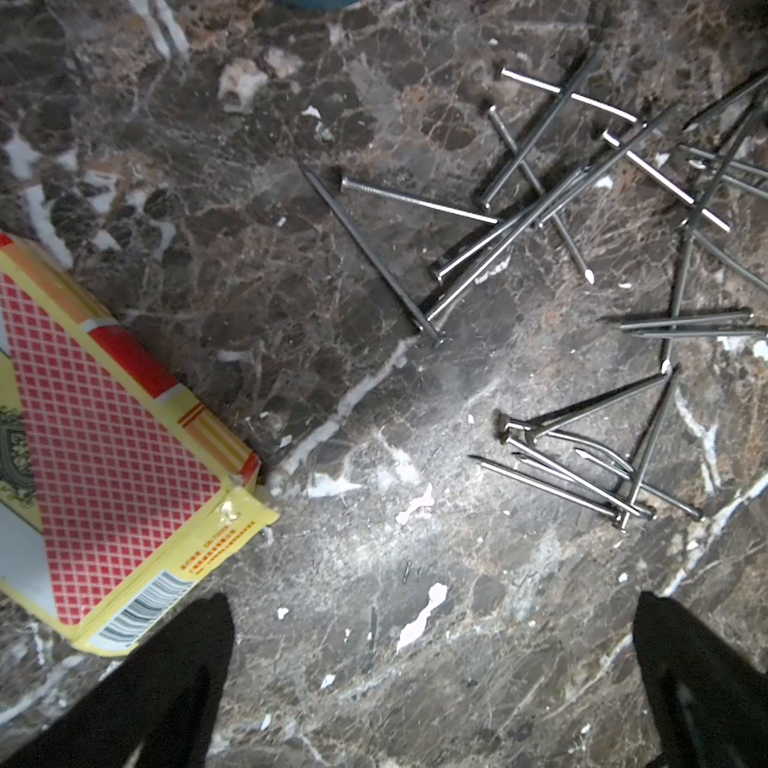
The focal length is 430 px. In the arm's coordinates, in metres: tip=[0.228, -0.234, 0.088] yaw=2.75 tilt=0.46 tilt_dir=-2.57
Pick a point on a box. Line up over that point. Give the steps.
Box: pixel (16, 427)
Going straight down, the gripper lands at: (382, 494)
Offset right in the picture ≈ -0.103 m
Offset up in the picture ≈ 0.035 m
Picture right, in the arm's axes = (cos(yaw), sin(yaw)) = (cos(2.75), sin(2.75)) = (-0.924, 0.382)
Picture up, in the arm's axes = (-sin(yaw), cos(yaw)) = (-0.382, -0.924)
Move = offset right · picture right + offset up · picture up = -0.103 · (-0.924, 0.382) + 0.035 · (-0.382, -0.924) = (0.082, -0.072) m
New position = tip + move = (0.228, -0.234) + (0.082, -0.072) = (0.310, -0.306) m
Distance to move = √(0.082² + (-0.072)²) = 0.109 m
Lined up before moving (within 0.02 m)? 0.109 ≥ 0.02, so no
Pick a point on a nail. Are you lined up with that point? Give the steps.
Nail: pixel (315, 182)
Going straight down, the gripper lands at: (382, 494)
Offset right in the picture ≈ -0.022 m
Offset up in the picture ≈ 0.106 m
Picture right, in the arm's axes = (cos(yaw), sin(yaw)) = (cos(2.75), sin(2.75)) = (-0.924, 0.382)
Picture up, in the arm's axes = (-sin(yaw), cos(yaw)) = (-0.382, -0.924)
Move = offset right · picture right + offset up · picture up = -0.022 · (-0.924, 0.382) + 0.106 · (-0.382, -0.924) = (-0.020, -0.106) m
New position = tip + move = (0.228, -0.234) + (-0.020, -0.106) = (0.208, -0.340) m
Distance to move = √((-0.020)² + (-0.106)²) = 0.108 m
Lined up (within 0.02 m)? 0.108 ≥ 0.02, so no
